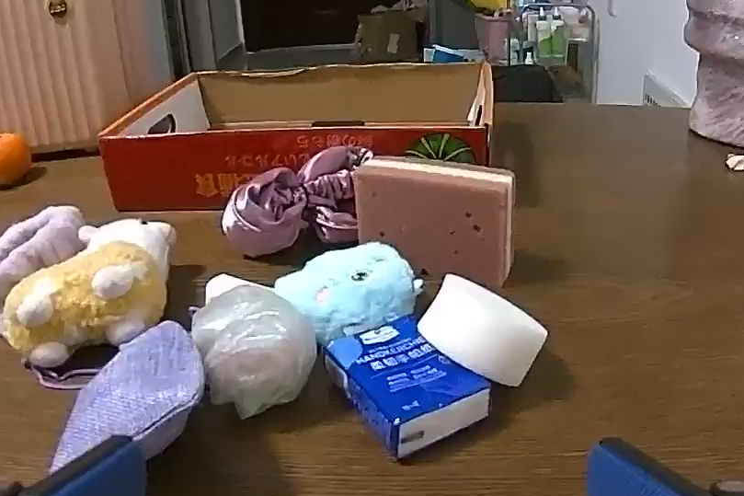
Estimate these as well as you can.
Pushing the pink ribbed case at <32, 39> from its right side in the image, would it travel toward the edge or the middle of the photo?
the edge
Trimming one side off the image so that the pink ribbed case at <32, 39> is cut out, which side goes, the left or right?
left
